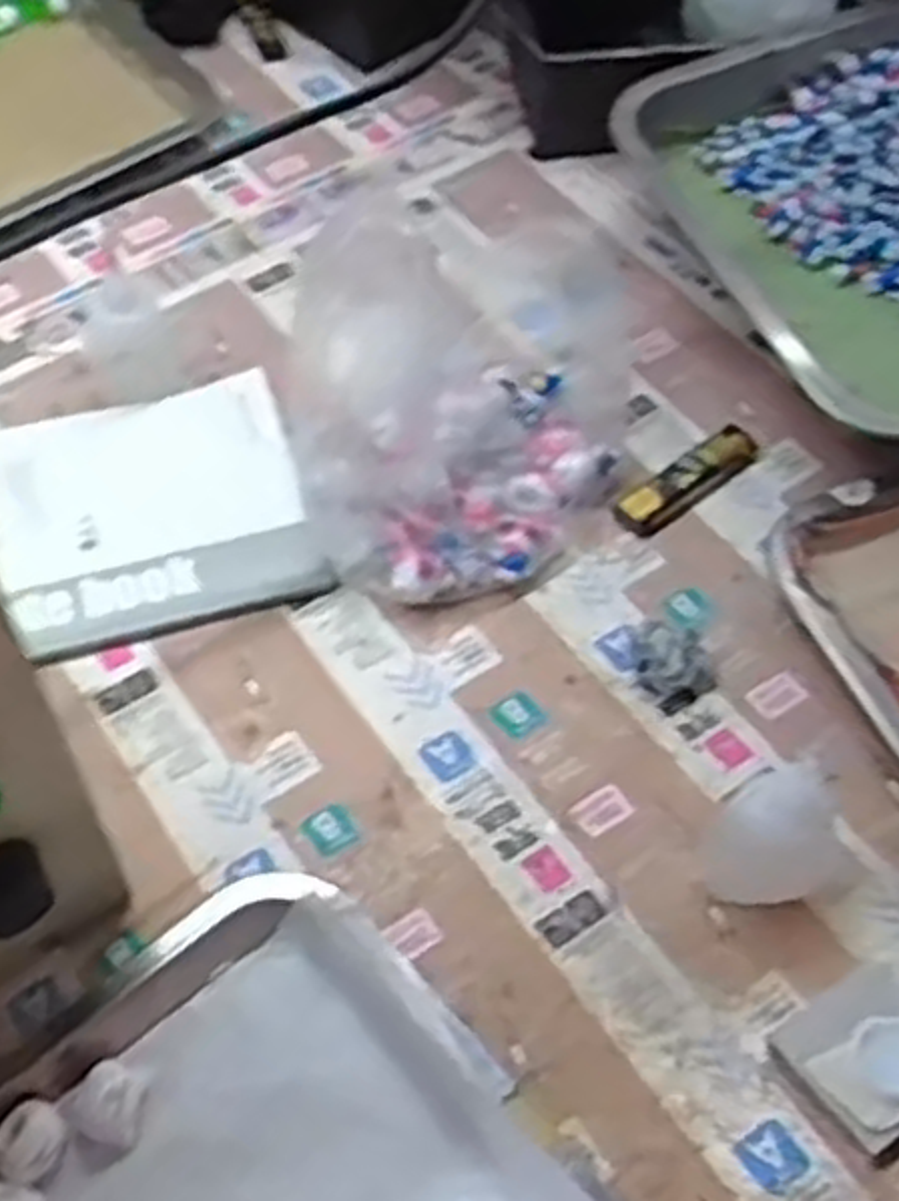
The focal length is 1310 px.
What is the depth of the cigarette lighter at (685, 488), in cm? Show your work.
Edge pixels: (621, 524), (753, 438)
Real size ≈ 7.6 cm
Size in the image = sqrt((753 - 621)^2 + (524 - 438)^2) = 158 px
Depth = focal length * real size / size in the image = 1310 * 7.6 / 158 = 63.0 cm
